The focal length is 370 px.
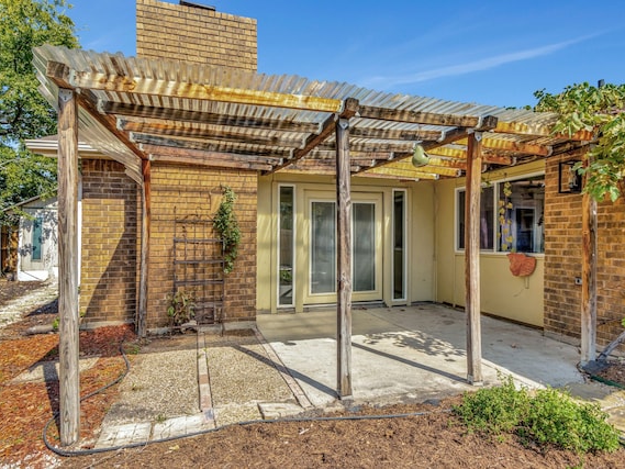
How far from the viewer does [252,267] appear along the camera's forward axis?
6198 millimetres

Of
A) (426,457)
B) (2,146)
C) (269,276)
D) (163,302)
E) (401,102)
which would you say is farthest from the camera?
(2,146)

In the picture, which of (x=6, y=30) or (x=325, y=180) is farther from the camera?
(x=6, y=30)

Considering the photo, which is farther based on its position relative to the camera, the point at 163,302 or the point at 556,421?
the point at 163,302

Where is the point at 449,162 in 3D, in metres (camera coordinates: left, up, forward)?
(-2.13, 1.12, 5.64)

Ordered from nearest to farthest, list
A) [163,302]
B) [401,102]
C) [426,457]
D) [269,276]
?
[426,457], [401,102], [163,302], [269,276]

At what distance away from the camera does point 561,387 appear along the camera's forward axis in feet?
12.2

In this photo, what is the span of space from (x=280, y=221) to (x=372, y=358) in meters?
3.52

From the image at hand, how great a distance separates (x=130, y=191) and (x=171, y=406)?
12.8 ft

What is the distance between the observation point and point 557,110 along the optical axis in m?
3.99

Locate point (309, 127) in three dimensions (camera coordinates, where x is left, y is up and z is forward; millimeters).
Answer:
(34, 1108, 3811)

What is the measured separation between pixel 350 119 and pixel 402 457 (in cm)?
290

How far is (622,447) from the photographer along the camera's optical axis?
2.62 metres

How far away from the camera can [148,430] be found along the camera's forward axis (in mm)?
2907

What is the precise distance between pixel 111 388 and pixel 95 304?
268cm

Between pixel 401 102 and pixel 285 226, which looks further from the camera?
pixel 285 226

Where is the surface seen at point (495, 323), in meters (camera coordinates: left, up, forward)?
(-3.18, -1.54, 6.31)

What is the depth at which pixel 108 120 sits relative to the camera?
3.57 m

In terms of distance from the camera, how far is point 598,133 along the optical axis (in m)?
4.05

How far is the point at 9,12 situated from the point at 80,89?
52.6ft

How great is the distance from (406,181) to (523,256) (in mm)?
2826

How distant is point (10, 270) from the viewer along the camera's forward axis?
12602 millimetres

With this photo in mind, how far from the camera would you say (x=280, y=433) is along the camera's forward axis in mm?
2786
